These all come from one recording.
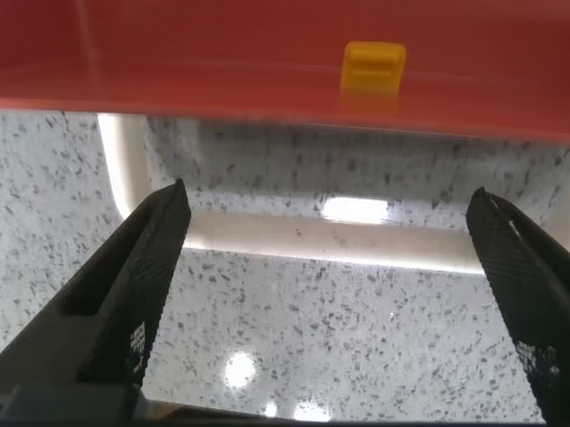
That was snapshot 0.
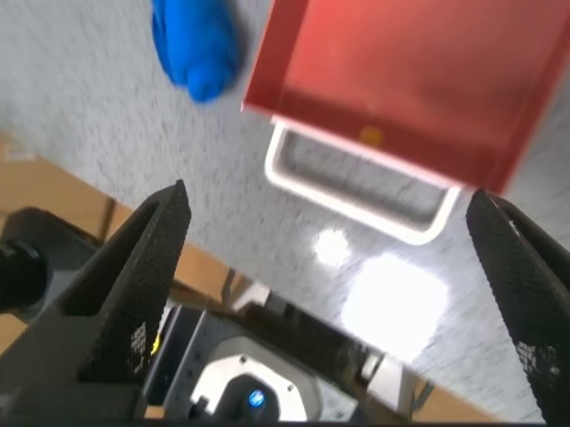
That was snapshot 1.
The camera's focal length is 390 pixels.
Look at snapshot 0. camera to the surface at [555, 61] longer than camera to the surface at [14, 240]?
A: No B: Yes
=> A: No
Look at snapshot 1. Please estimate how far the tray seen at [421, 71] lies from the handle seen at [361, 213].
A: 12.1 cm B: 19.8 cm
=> A: 12.1 cm
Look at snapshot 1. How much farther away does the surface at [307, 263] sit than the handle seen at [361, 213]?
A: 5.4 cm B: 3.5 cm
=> A: 5.4 cm
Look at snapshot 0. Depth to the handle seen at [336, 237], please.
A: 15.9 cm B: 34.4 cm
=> A: 15.9 cm
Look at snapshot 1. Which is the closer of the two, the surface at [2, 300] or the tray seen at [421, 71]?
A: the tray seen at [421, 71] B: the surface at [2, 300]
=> A: the tray seen at [421, 71]
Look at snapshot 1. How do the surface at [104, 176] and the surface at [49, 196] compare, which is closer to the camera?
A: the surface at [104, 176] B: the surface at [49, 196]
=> A: the surface at [104, 176]
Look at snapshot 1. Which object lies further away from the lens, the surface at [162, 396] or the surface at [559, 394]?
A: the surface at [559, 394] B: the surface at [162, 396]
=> B: the surface at [162, 396]
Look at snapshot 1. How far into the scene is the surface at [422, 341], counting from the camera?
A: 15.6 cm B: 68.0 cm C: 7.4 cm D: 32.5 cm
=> D: 32.5 cm
